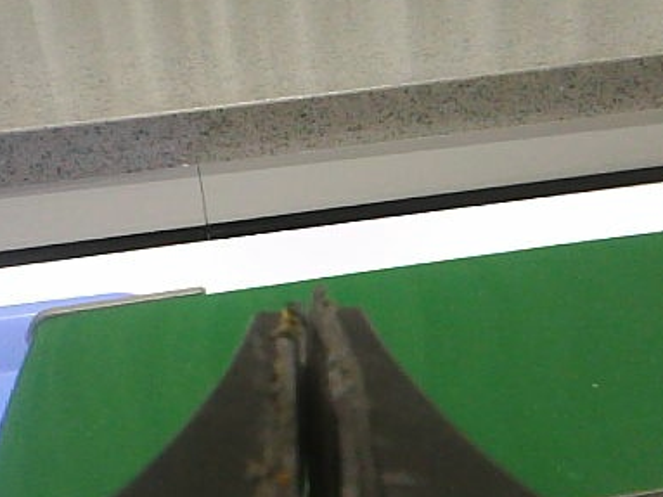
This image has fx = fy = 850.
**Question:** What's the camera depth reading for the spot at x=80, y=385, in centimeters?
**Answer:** 33.3

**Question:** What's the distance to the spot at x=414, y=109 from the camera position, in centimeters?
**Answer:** 55.8

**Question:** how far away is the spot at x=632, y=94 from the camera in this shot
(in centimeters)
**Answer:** 57.8

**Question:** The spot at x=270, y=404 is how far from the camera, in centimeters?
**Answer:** 9.3

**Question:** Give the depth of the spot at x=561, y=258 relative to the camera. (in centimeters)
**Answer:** 38.4

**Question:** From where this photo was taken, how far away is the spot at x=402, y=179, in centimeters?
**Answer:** 58.4

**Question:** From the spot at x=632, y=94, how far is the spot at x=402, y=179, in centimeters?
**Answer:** 16.5

